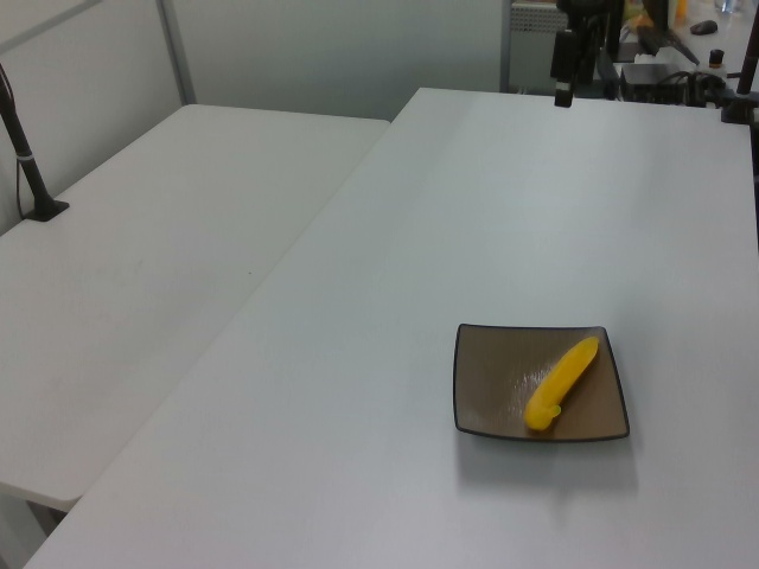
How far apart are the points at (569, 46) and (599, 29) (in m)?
0.079
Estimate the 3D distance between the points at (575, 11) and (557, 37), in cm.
4.0
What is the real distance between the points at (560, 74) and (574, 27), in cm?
6.0
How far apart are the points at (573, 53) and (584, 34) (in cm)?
4.1
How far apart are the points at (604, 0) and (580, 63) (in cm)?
7.9
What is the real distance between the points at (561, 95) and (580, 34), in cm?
7.7
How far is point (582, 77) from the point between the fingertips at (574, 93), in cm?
4.4
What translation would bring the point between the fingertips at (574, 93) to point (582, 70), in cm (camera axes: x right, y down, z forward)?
1.7, -3.7, 2.1
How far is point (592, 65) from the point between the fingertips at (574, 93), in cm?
5.0
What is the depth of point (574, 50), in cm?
89.5
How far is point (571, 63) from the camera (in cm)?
90.1
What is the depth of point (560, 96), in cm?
95.0
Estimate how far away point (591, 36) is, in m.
0.921
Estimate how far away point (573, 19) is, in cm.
90.5
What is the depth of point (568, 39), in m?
0.891
